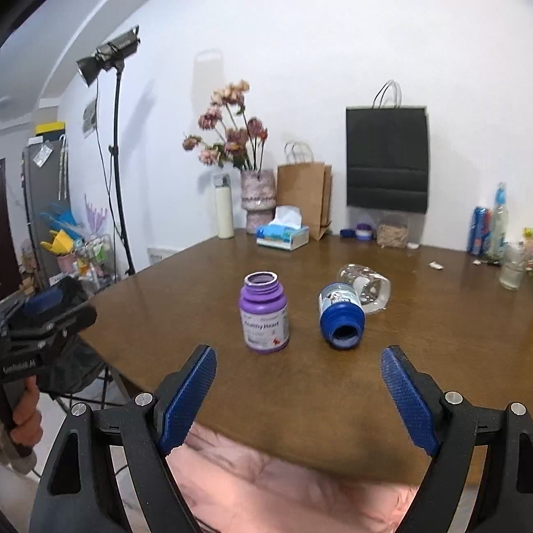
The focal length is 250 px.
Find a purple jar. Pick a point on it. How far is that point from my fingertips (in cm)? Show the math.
Where the fingertips would meet: pixel (301, 347), depth ≈ 12.9 cm
Purple jar: pixel (262, 300), depth ≈ 30.0 cm
Ahead = object depth - fingertip depth = 30.0 - 12.9 = 17.1 cm
Right of the fingertips ≈ -4.5 cm
Down from the fingertips ≈ -1.0 cm
Straight-line distance = √(ahead² + right² + down²) = √(17.1² + (-4.5)² + (-1.0)²) = 17.7 cm
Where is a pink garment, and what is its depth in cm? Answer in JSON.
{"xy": [237, 489], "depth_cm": 18.7}
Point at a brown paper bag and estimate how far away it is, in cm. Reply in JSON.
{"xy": [303, 182], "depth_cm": 81.4}
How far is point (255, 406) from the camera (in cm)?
24.7
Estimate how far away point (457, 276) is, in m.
0.55
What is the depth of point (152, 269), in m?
0.62
